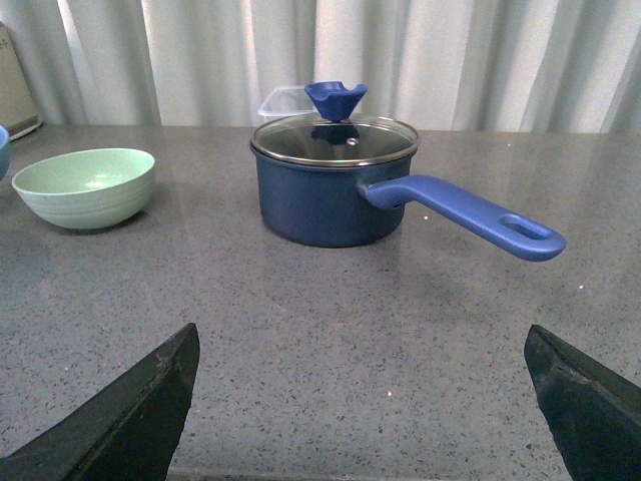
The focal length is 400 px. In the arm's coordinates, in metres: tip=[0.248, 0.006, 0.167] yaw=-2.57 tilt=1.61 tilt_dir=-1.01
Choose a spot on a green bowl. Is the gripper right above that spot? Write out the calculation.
Green bowl: at (107, 195)
Going straight down, the gripper lands: below the image
Offset right in the image ≈ -0.217 m
Offset up in the image ≈ 0.286 m
Image right, in the arm's axes = (cos(yaw), sin(yaw)) = (cos(-2.57), sin(-2.57)) = (-0.841, -0.541)
Image up, in the arm's axes = (-sin(yaw), cos(yaw)) = (0.541, -0.841)
Move = offset right · image right + offset up · image up = -0.217 · (-0.841, -0.541) + 0.286 · (0.541, -0.841) = (0.337, -0.123) m
New position = tip + move = (0.248, 0.006) + (0.337, -0.123) = (0.585, -0.117) m
Length of the move = √(0.337² + (-0.123)²) = 0.359 m
Lined up (within 0.02 m)? 0.359 ≥ 0.02, so no
